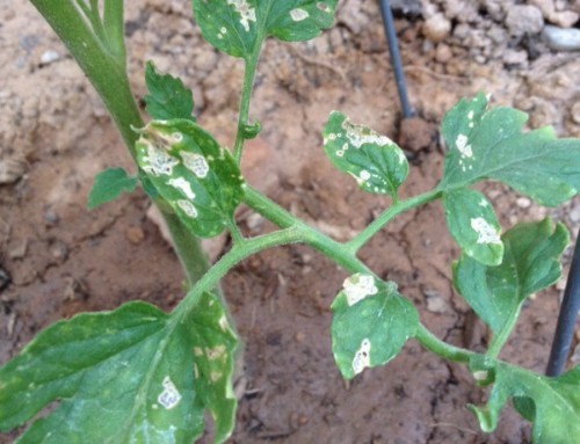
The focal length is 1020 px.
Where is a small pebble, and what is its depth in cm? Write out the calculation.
Pixel: (524, 20)
Edge pixels: (506, 20), (543, 20)
Apparent size = 543 - 506 = 37 px
Real size ≈ 1.8 cm
Depth = focal length * real size / apparent size = 1020 * 1.8 / 37 = 49.6 cm
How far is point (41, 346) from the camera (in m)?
0.291
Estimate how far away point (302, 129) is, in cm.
51.3
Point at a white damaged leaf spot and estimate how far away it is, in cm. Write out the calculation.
Pixel: (363, 136)
Edge pixels: (342, 126), (392, 143)
Apparent size = sqrt((392 - 342)^2 + (143 - 126)^2) = 53 px
Real size ≈ 1.7 cm
Depth = focal length * real size / apparent size = 1020 * 1.7 / 53 = 32.7 cm
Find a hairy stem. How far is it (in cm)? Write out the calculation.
Pixel: (349, 259)
Edge pixels: (247, 187), (475, 354)
Apparent size = sqrt((475 - 247)^2 + (354 - 187)^2) = 283 px
Real size ≈ 8.8 cm
Depth = focal length * real size / apparent size = 1020 * 8.8 / 283 = 31.7 cm
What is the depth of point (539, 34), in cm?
50.4
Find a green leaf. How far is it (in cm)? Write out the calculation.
Pixel: (190, 174)
Edge pixels: (151, 122), (226, 224)
Apparent size = sqrt((226 - 151)^2 + (224 - 122)^2) = 127 px
Real size ≈ 3.6 cm
Depth = focal length * real size / apparent size = 1020 * 3.6 / 127 = 28.9 cm
